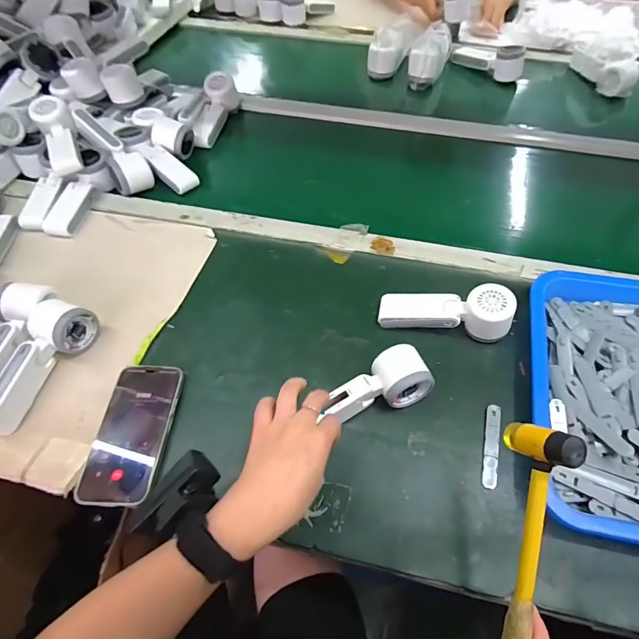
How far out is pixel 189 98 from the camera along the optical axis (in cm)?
88.2

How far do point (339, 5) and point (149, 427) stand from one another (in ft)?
4.174

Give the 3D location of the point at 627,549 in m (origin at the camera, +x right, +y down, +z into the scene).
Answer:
(0.298, 0.222, 0.356)

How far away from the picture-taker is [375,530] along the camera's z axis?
40.0 centimetres

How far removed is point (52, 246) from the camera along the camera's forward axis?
2.251ft

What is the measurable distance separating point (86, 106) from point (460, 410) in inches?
34.61

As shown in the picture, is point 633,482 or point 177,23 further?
point 177,23

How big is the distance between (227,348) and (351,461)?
22.0 centimetres

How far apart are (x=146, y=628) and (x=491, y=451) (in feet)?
1.153

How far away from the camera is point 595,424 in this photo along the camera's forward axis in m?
0.395

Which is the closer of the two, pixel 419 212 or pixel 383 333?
pixel 383 333

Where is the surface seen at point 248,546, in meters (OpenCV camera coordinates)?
(-0.050, 0.165, 0.292)

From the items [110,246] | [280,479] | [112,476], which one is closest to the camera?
[280,479]

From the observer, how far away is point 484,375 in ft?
1.606

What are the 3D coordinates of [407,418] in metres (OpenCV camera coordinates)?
(0.103, 0.116, 0.460)

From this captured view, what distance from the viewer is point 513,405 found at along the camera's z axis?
457mm

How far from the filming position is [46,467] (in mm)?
472

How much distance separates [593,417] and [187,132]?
0.779 meters

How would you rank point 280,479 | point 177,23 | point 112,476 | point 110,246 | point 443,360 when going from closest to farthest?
point 280,479, point 112,476, point 443,360, point 110,246, point 177,23

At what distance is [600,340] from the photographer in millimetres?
453

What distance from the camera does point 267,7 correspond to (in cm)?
113.9

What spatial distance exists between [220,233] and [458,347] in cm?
40.1
